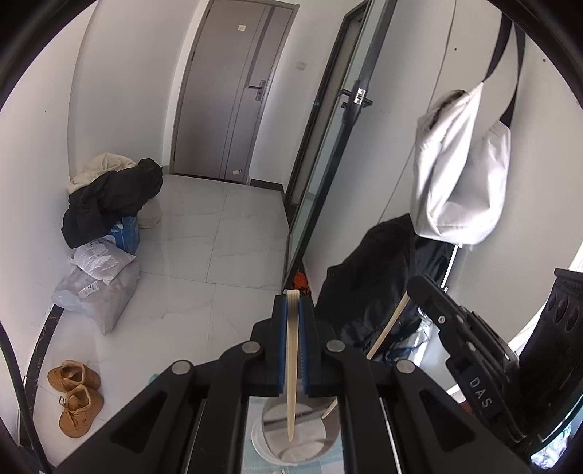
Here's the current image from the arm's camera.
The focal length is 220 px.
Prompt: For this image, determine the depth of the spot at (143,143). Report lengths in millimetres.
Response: 1369 mm

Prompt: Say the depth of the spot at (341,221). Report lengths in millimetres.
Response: 943 mm

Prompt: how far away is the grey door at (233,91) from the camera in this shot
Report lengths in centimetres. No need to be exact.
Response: 169 cm

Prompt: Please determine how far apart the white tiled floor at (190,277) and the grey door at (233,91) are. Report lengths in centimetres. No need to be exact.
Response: 174 cm

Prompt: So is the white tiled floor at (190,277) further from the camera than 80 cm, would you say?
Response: Yes

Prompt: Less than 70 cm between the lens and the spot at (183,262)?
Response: No

